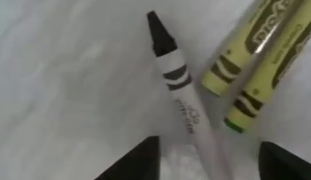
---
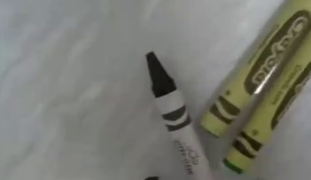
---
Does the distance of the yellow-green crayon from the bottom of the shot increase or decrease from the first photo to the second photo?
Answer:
decrease
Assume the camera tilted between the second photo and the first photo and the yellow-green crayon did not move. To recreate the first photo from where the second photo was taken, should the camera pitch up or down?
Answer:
down
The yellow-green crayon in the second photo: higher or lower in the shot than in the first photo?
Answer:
lower
